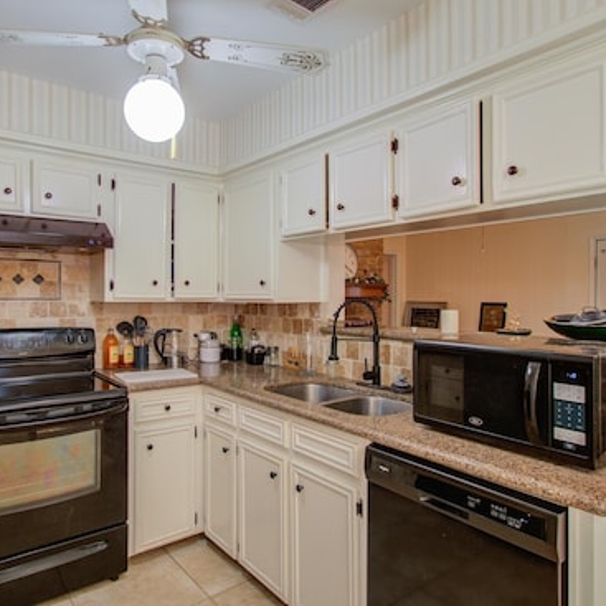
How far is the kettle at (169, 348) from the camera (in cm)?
336.4
